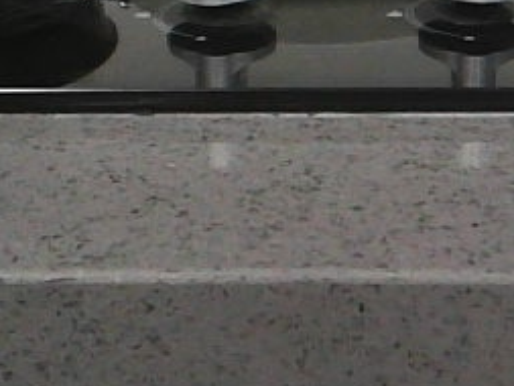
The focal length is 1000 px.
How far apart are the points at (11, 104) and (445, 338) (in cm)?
15.8
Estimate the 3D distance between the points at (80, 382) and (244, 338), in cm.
4.3
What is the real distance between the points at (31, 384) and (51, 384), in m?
0.005
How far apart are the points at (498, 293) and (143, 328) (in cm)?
8.4
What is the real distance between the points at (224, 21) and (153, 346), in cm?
15.0
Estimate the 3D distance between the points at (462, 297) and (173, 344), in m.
0.070
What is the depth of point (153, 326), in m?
0.238
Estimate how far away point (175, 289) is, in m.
0.234
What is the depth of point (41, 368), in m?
0.243
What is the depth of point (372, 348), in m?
0.239
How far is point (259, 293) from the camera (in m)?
0.234
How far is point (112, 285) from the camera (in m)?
0.234
